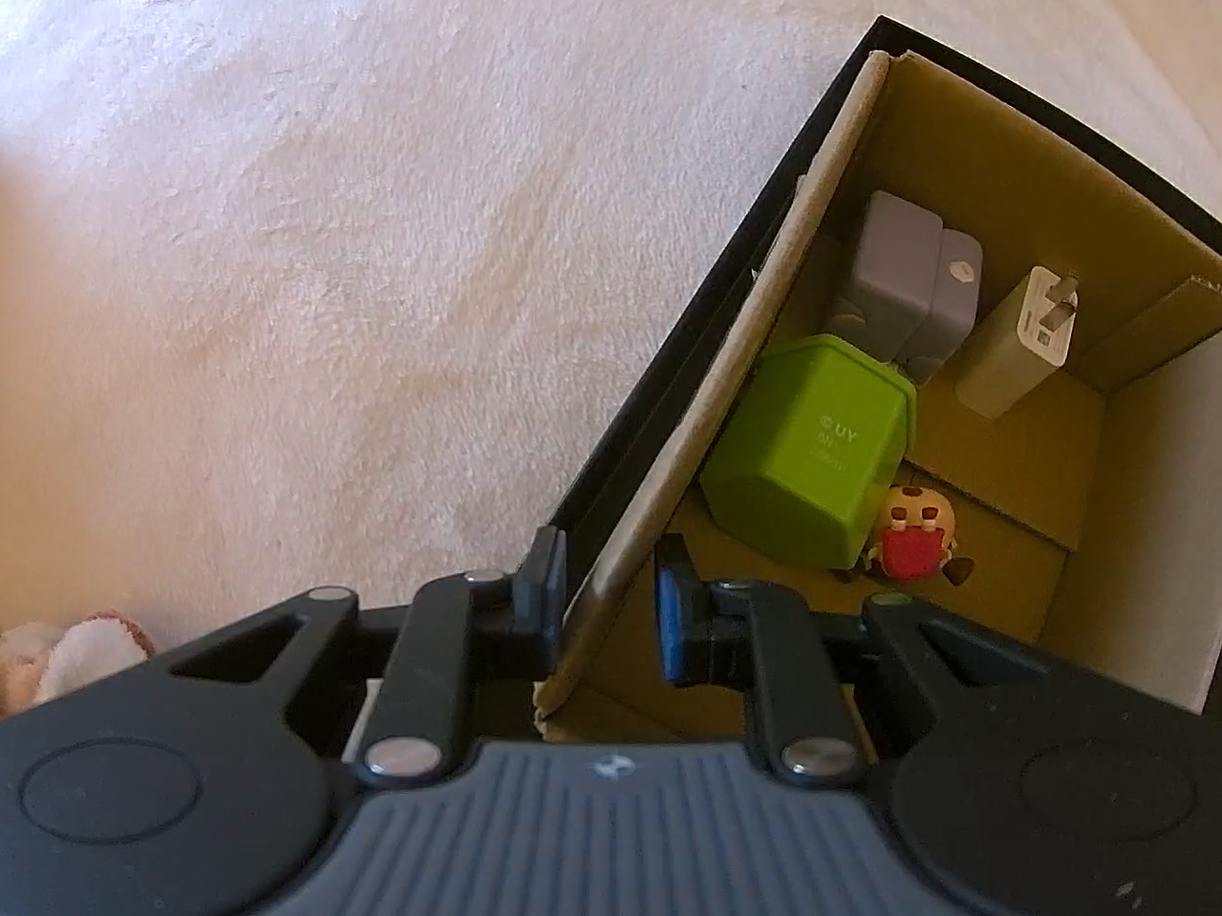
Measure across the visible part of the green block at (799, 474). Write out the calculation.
Real size ≈ 6.0 cm
Endpoints: (760, 551), (862, 353)
Size in pixels = √((862 - 760)² + (551 - 353)²) = 223 px
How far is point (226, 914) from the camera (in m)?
0.037
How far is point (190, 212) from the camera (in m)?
0.253
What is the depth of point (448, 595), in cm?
9.0
